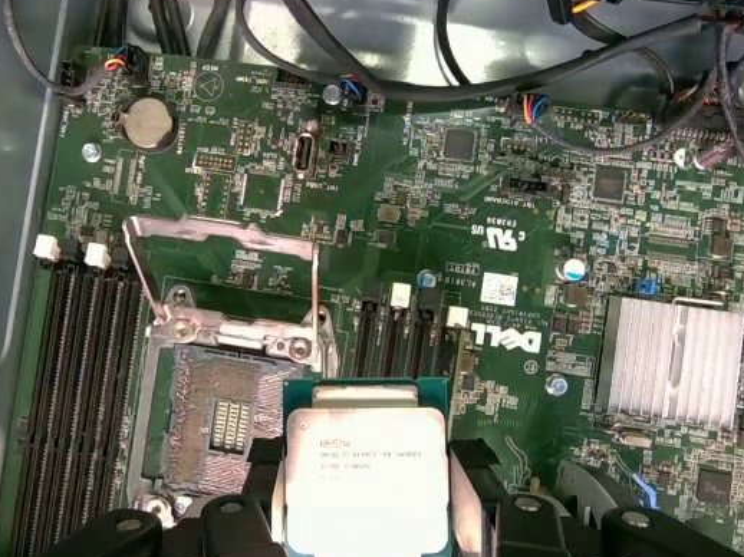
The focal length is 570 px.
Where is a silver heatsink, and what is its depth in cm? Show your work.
Pixel: (671, 353)
Endpoints: (663, 420), (678, 303)
Size in the image = √((678 − 663)² + (420 − 303)²) = 118 px
Real size ≈ 4.2 cm
Distance from the camera = focal length × real size / size in the image = 570 × 4.2 / 118 = 20.3 cm
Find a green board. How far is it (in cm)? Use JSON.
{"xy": [451, 194], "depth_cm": 22.0}
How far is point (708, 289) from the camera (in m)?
0.21
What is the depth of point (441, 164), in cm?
22.1
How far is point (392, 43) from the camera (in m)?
0.24
